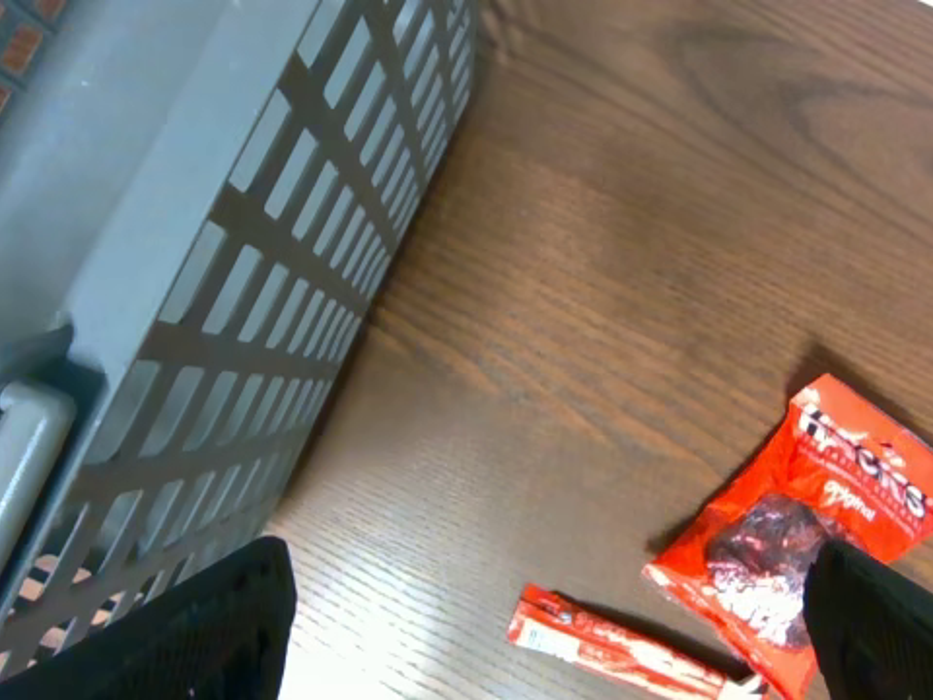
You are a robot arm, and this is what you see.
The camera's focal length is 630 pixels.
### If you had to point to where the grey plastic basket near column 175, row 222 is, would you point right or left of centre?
left

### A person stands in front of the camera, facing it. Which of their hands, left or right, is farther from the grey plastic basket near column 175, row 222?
left

